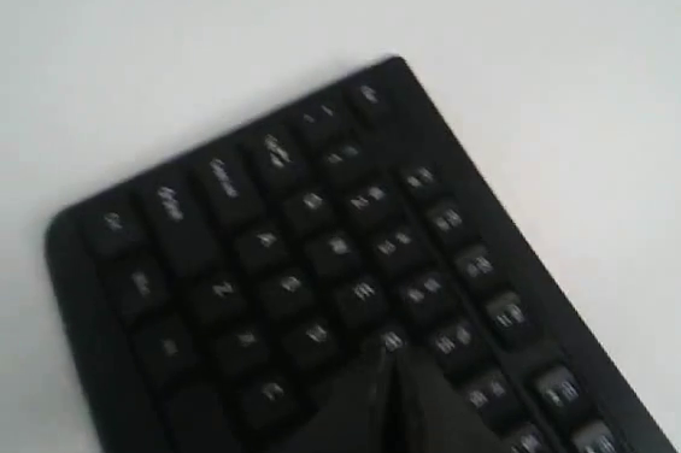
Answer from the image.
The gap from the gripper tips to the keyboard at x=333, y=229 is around 8 cm.
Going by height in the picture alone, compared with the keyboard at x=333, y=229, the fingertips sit lower.
